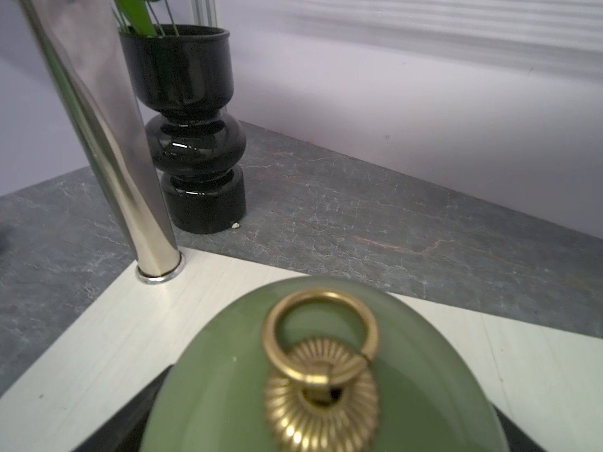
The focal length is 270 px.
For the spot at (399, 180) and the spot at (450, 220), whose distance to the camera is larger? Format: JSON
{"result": "spot at (399, 180)"}
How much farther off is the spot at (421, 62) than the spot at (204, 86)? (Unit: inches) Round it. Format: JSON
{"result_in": 6}
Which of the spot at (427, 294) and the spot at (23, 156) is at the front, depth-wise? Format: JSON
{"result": "spot at (427, 294)"}
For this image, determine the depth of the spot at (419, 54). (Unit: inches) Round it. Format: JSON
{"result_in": 15}
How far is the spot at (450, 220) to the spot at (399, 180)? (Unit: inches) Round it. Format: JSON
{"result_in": 4}
